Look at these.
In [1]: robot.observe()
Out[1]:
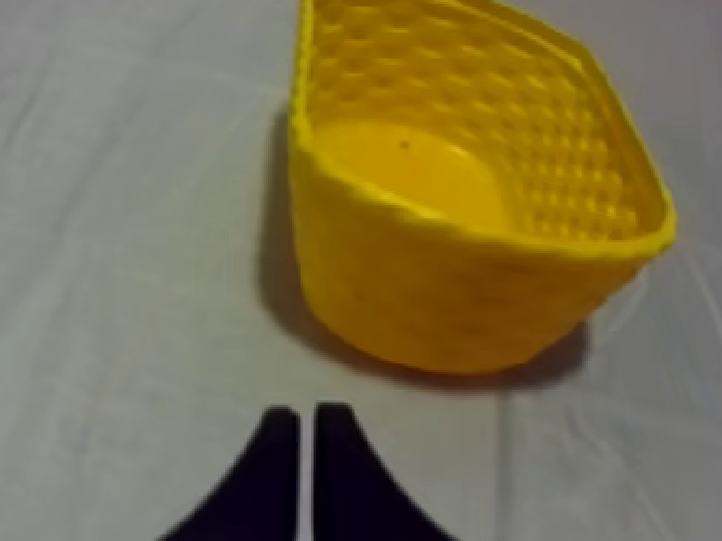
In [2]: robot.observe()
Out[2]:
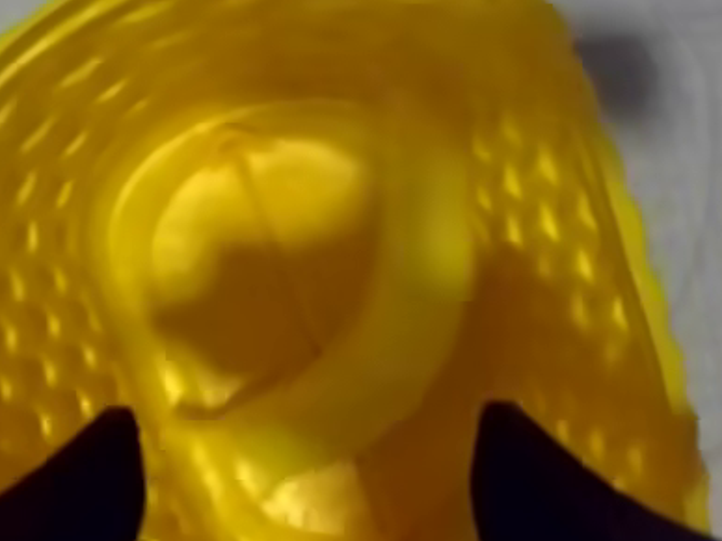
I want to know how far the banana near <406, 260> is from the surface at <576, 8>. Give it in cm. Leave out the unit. 11.5
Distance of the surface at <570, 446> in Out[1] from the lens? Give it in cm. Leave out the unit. 33.4
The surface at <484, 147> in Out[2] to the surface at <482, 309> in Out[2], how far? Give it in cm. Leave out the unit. 5.7
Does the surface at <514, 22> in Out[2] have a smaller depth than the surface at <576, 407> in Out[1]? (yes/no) Yes.
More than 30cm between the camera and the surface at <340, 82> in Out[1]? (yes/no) Yes.
